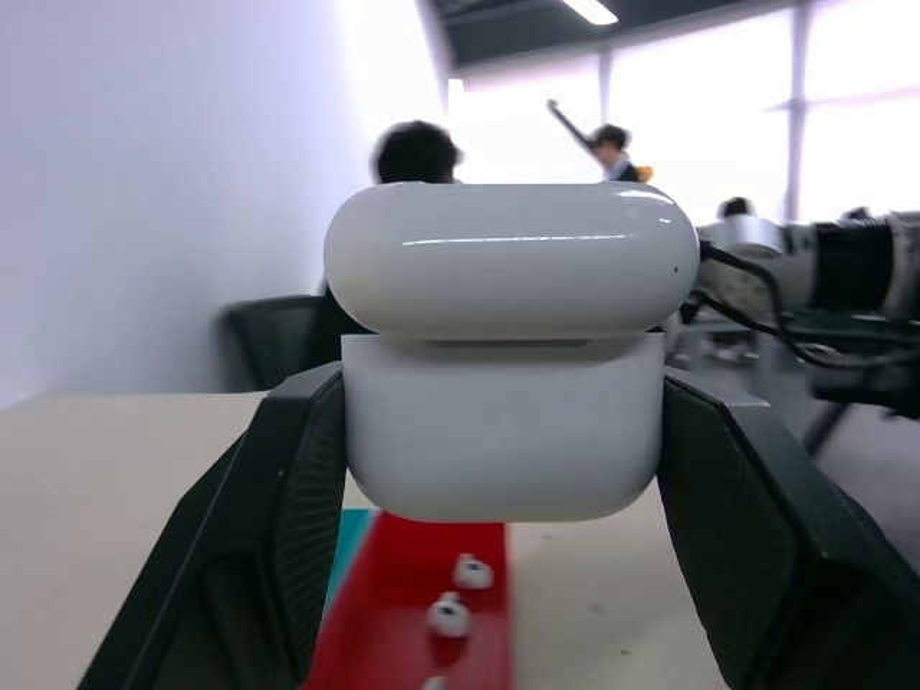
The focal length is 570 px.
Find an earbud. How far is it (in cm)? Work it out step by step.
Pixel: (449, 617)
Opposite edges: (427, 615), (469, 615)
Apparent span = 469 - 427 = 42 px
Physical span ≈ 2.2 cm
Depth = focal length * physical span / apparent span = 570 * 2.2 / 42 = 29.9 cm
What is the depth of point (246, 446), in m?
0.070
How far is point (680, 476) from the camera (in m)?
0.087
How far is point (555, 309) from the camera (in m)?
0.078
